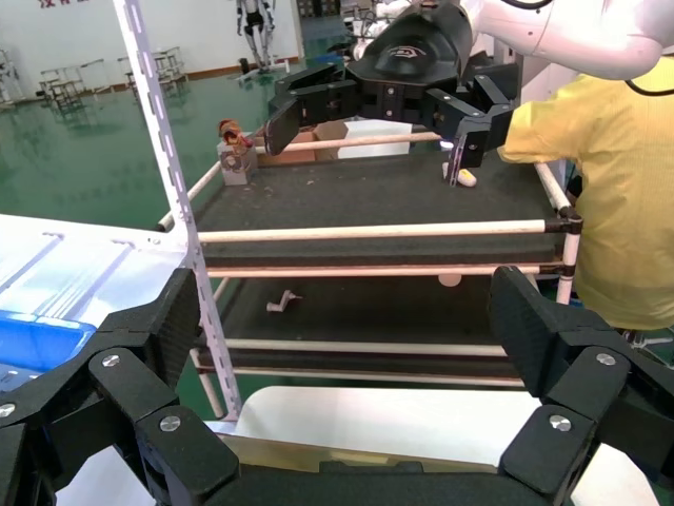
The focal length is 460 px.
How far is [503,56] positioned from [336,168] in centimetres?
109.6

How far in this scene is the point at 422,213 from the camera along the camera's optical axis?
1.339 m

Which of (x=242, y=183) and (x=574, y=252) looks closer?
(x=574, y=252)

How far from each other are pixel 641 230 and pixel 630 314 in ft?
0.912

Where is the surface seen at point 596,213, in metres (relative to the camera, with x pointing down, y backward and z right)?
(-0.089, -1.057, 0.584)

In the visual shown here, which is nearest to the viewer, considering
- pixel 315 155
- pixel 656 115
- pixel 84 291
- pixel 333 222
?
pixel 84 291

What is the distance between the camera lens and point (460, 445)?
0.711m

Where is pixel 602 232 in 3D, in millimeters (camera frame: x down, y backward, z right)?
(-46, -1060, 601)

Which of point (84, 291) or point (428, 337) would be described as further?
point (428, 337)

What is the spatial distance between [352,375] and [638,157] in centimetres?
90.7

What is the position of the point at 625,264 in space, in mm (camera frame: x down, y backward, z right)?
(25, -1066, 653)

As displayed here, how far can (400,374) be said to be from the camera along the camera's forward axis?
135.9 centimetres

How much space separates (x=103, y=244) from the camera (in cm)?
66.0

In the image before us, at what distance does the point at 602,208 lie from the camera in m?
1.038

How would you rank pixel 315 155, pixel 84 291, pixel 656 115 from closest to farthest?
pixel 84 291
pixel 656 115
pixel 315 155

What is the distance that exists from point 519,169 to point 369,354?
2.561 ft

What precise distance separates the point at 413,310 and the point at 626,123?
805 mm

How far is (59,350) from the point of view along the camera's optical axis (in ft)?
1.404

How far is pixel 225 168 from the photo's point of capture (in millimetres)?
1632

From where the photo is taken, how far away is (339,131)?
2.033m

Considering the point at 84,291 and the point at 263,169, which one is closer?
the point at 84,291

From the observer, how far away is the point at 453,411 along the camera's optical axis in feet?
2.502

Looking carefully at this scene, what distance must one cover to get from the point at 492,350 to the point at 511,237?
373mm
